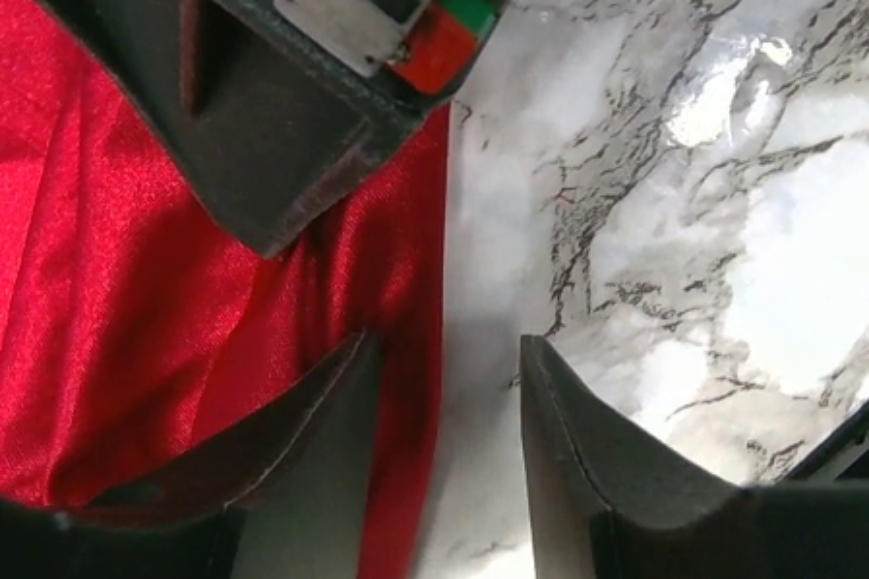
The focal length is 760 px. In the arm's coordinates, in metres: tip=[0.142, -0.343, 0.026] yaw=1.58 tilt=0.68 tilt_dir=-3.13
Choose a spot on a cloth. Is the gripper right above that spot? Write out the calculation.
Cloth: at (62, 326)
Going straight down, the gripper lands at: (449, 338)
Error right in the image ~ -0.078 m
Error up in the image ~ 0.005 m
Image right, in the arm's axes = (cos(yaw), sin(yaw)) = (cos(1.58), sin(1.58)) = (-0.009, 1.000)
Image up, in the arm's axes = (-sin(yaw), cos(yaw)) = (-1.000, -0.009)
Move = error right * image right + error up * image up = -0.078 * (-0.009, 1.000) + 0.005 * (-1.000, -0.009) = (-0.004, -0.078) m
Goal = tip + move = (0.142, -0.343) + (-0.004, -0.078) = (0.138, -0.421) m
Length of the move = sqrt((-0.004)**2 + (-0.078)**2) = 0.078 m
Lined up (within 0.02 m)? 0.078 >= 0.02, so no
